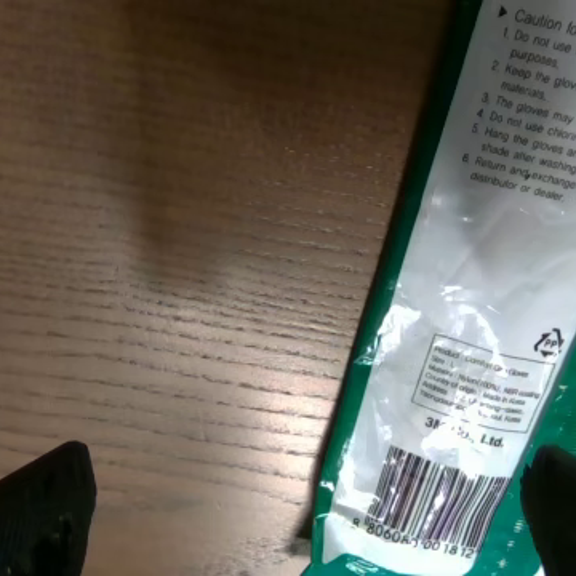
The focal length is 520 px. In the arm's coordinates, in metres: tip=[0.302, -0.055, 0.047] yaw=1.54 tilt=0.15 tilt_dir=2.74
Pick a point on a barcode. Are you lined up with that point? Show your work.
Barcode: pixel (436, 504)
Spot straight below the gripper: (292, 349)
Gap right in the image ≈ 0.042 m
Gap up in the image ≈ -0.046 m
Image right, in the arm's axes = (cos(yaw), sin(yaw)) = (cos(1.54), sin(1.54)) = (0.031, 1.000)
Image up, in the arm's axes = (-sin(yaw), cos(yaw)) = (-1.000, 0.031)
Move = gap right × image right + gap up × image up = 0.042 × (0.031, 1.000) + (-0.046) × (-1.000, 0.031) = (0.047, 0.041) m
New position = tip + move = (0.302, -0.055) + (0.047, 0.041) = (0.349, -0.014) m
Distance to move = √(0.047² + 0.041²) = 0.062 m
Lined up (within 0.02 m)? 0.062 ≥ 0.02, so no
